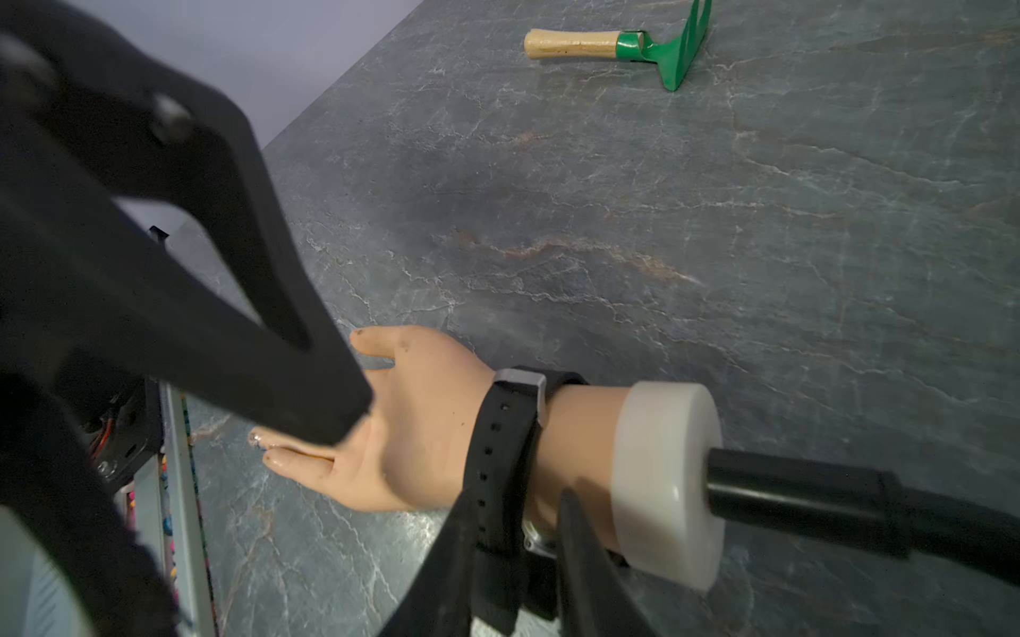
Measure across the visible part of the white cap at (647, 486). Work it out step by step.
Physical size ≈ 2.2 cm
Endpoints: (611, 486), (705, 486)
Size in pixels = 705 − 611 = 94 px
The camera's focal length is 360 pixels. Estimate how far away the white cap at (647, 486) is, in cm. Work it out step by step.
Distance from the camera = focal length × physical size / size in pixels = 360 × 2.2 / 94 = 8.4 cm
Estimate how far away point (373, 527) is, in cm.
18.8
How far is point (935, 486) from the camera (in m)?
0.12
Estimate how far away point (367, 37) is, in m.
0.57
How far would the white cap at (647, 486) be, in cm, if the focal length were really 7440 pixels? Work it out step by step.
Distance from the camera = focal length × physical size / size in pixels = 7440 × 2.2 / 94 = 174.1 cm
